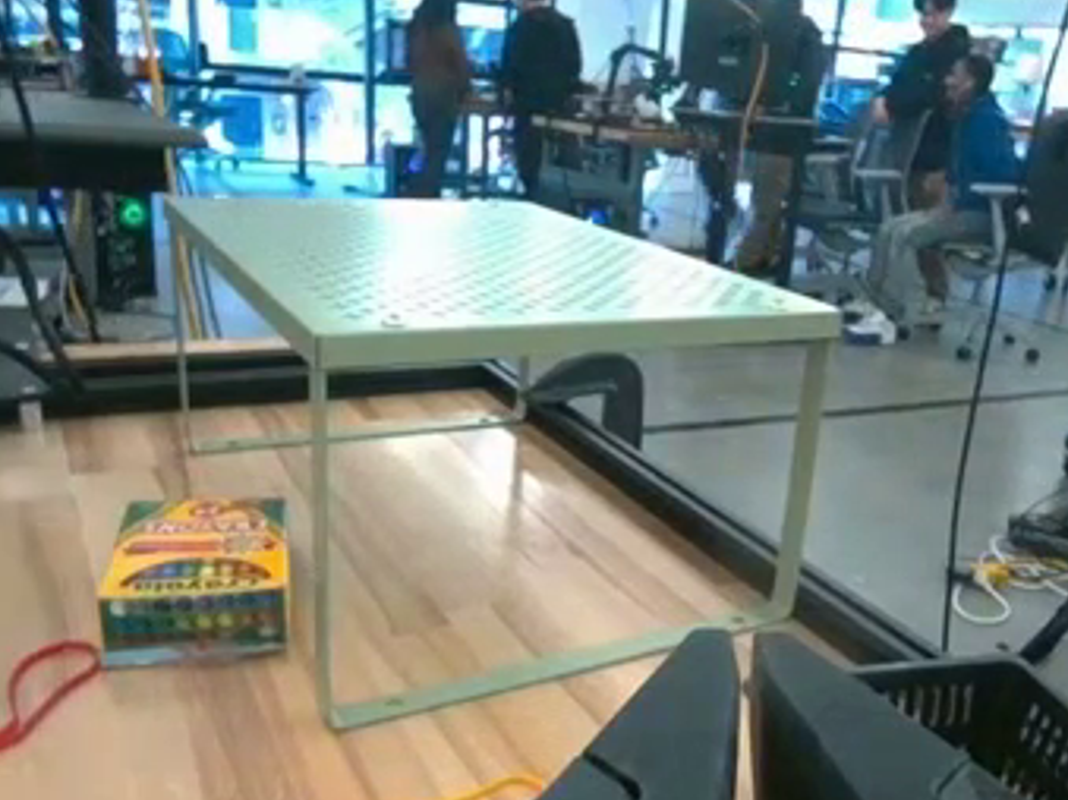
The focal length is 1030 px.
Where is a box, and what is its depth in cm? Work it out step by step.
Position in the image: (196, 584)
Edges: (101, 586), (286, 575)
Span in the image = √((286 - 101)² + (586 - 575)²) = 185 px
Physical span ≈ 7.3 cm
Distance = focal length × physical span / span in the image = 1030 × 7.3 / 185 = 40.6 cm
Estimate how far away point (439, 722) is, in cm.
40.0
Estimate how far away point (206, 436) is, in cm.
65.9
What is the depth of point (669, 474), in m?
0.624
